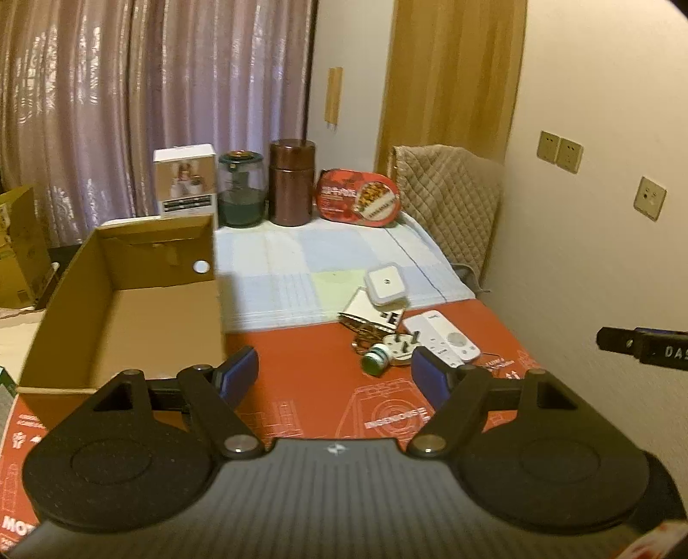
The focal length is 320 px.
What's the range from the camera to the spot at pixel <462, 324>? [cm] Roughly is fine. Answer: Approximately 51cm
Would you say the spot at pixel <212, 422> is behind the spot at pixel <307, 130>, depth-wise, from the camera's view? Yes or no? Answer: No
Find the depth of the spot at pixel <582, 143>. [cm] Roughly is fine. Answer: Approximately 67cm
